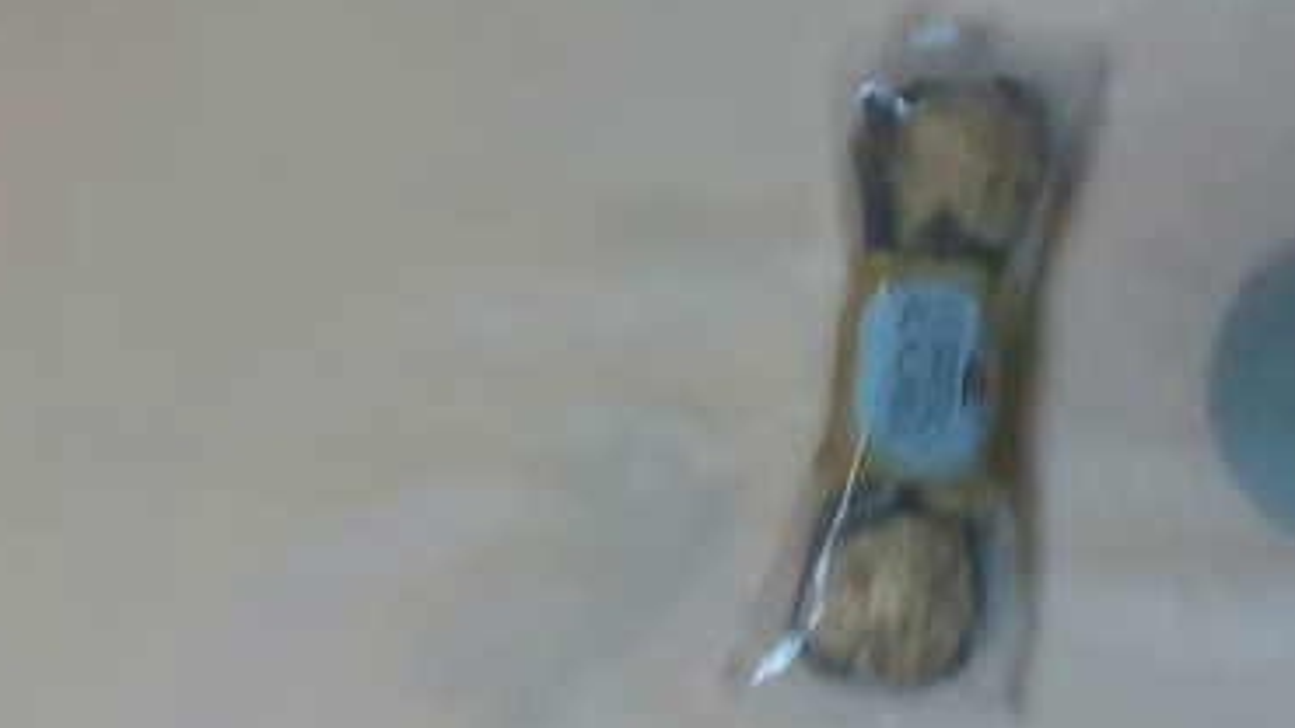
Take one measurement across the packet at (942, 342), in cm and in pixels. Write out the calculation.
True size ≈ 13.1 cm
Endpoints: (870, 684), (1007, 40)
Size in pixels = √((1007 - 870)² + (684 - 40)²) = 658 px
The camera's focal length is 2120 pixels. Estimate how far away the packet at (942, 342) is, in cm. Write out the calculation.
Depth = focal length · true size / size in pixels = 2120 · 13.1 / 658 = 42.2 cm
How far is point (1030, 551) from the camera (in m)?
0.424
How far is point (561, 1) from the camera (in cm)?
43.1
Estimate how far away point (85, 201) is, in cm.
43.2
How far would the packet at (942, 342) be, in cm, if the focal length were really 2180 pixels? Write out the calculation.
Depth = focal length · true size / size in pixels = 2180 · 13.1 / 658 = 43.4 cm
